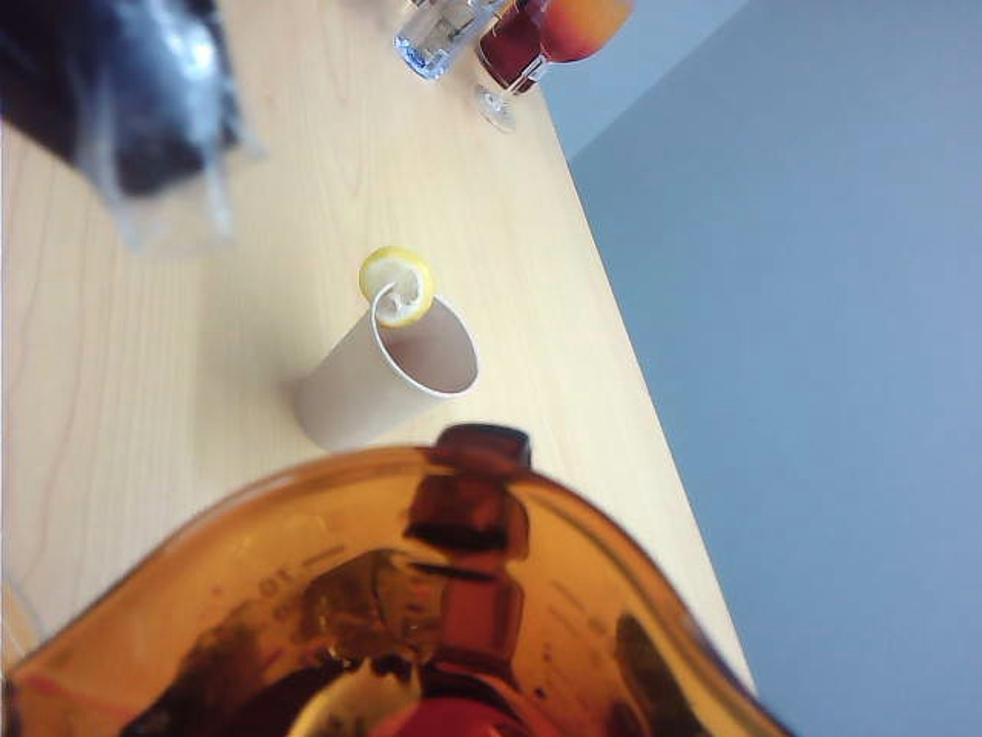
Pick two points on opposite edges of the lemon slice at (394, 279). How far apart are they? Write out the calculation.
Physical size ≈ 4.3 cm
Endpoints: (377, 249), (418, 318)
Size in the image = √((418 - 377)² + (318 - 249)²) = 80 px
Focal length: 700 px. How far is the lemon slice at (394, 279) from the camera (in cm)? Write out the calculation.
Depth = focal length × physical size / size in the image = 700 × 4.3 / 80 = 37.6 cm
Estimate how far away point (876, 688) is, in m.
1.460
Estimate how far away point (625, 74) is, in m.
2.360
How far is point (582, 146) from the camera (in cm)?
253.5
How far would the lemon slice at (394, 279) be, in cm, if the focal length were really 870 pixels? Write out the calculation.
Depth = focal length × physical size / size in the image = 870 × 4.3 / 80 = 46.8 cm
